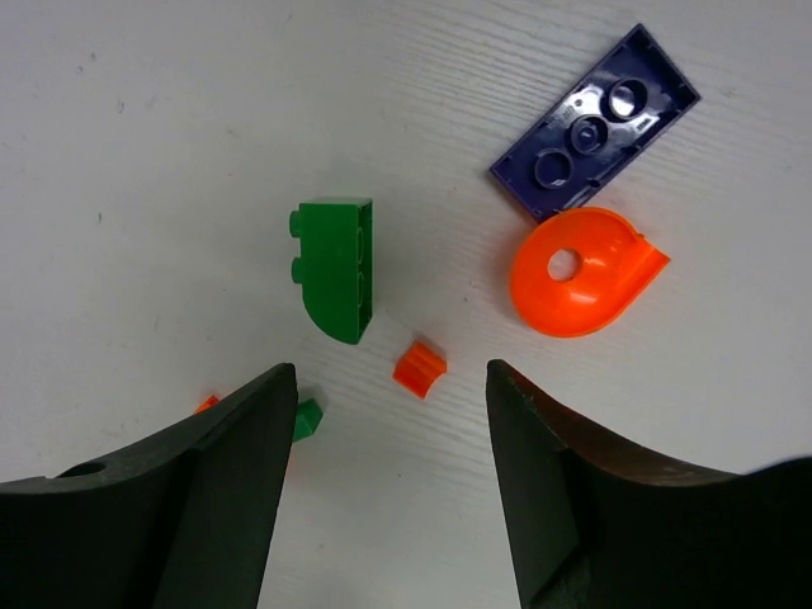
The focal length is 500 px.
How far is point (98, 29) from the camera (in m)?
0.178
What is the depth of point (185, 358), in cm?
21.3
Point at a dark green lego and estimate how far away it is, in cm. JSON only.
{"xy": [331, 229], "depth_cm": 16.1}
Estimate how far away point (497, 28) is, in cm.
16.8
